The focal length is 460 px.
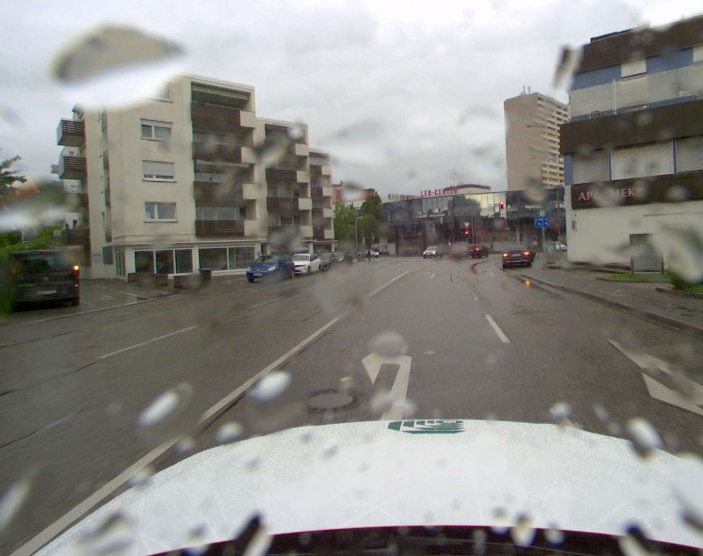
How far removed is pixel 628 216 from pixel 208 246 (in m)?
28.4

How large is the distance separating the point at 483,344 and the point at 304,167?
1749 inches

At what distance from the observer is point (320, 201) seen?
6313 centimetres

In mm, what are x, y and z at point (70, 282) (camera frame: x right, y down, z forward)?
(-9317, 56, 17296)

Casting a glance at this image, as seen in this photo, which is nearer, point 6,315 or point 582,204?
point 6,315

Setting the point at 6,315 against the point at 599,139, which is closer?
the point at 6,315

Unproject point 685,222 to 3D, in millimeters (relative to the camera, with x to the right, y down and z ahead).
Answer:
(19178, -3050, 23918)

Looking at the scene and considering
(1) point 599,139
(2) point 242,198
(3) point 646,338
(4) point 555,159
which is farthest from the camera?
(2) point 242,198

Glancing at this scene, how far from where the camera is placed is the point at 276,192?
4877 cm

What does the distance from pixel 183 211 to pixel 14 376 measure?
28.3 metres

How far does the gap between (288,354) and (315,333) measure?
158 cm

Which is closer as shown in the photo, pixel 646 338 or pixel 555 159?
pixel 646 338

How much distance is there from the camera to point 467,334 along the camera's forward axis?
7.68 meters

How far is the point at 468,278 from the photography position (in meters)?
21.3

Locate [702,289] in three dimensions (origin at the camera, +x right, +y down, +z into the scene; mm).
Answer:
(8504, 299, 10137)

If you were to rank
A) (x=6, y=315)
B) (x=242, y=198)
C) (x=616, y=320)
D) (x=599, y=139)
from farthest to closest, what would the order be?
(x=242, y=198) > (x=599, y=139) > (x=6, y=315) > (x=616, y=320)

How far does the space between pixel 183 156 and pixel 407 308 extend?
91.9 ft

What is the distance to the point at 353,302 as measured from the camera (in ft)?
42.5

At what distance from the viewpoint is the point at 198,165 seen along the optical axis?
3616 centimetres

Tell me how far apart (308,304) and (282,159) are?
125ft

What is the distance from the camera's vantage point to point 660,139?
24.3 m

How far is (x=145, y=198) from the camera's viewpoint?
32920mm

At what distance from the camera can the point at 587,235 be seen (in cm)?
2763
